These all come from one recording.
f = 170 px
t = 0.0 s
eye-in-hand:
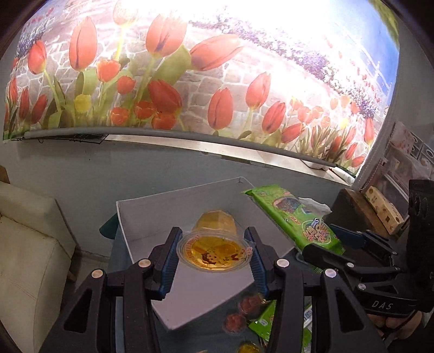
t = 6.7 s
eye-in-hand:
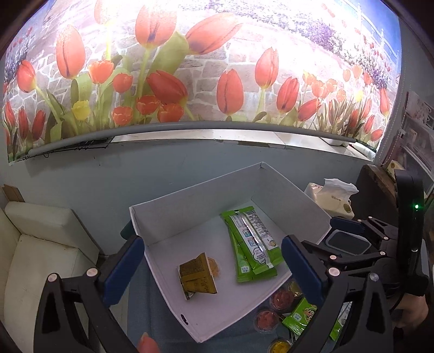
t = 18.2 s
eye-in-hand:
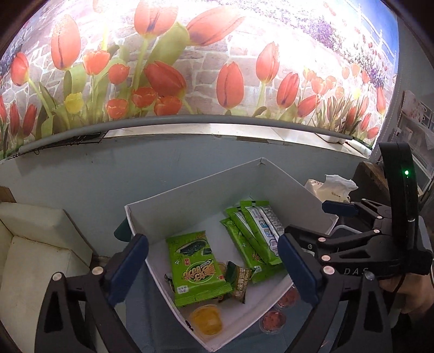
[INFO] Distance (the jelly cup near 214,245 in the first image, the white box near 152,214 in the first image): 0.229 metres.
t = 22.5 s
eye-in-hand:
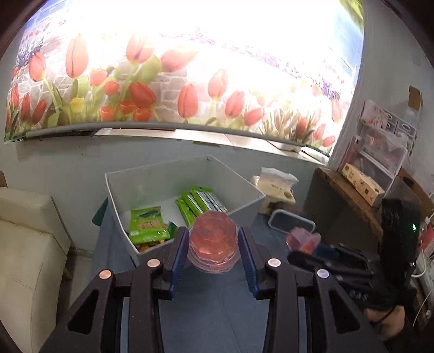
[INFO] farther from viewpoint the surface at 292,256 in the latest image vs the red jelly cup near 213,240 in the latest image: The surface at 292,256 in the latest image.
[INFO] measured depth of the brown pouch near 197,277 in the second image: 0.234 metres.
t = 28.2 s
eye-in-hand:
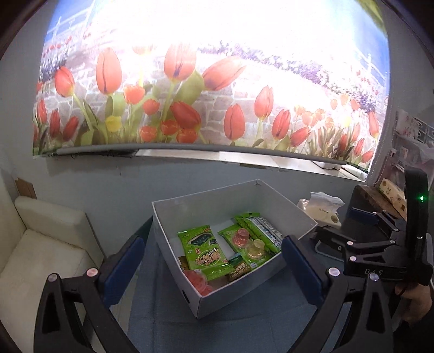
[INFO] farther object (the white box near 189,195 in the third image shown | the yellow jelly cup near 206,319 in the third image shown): The white box.
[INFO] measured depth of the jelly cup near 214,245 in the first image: 0.102 metres.
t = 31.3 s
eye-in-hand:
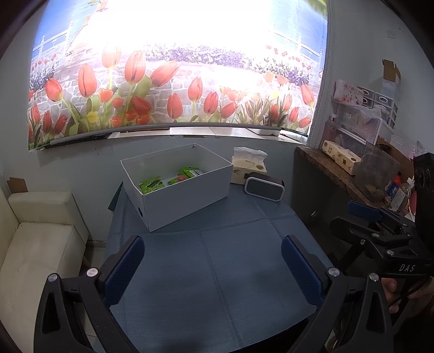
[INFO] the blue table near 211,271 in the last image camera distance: 0.332 metres.
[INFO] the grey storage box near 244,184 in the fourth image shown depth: 0.397 metres.
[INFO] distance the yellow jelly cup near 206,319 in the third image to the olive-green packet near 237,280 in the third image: 0.079 metres.
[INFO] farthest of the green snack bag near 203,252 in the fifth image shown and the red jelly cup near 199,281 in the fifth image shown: The green snack bag.
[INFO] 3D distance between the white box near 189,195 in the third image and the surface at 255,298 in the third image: 0.210 metres.
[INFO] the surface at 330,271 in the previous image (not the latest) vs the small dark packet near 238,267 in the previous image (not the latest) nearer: The surface at 330,271 in the previous image (not the latest).
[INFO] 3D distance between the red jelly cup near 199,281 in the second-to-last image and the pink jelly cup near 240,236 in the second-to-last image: 0.150 metres.
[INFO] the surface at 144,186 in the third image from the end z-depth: 0.372 metres.
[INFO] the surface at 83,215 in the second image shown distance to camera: 0.516 metres.
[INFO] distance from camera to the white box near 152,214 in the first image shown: 0.298 metres.
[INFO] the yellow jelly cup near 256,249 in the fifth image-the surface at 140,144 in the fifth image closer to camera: The yellow jelly cup near 256,249 in the fifth image.
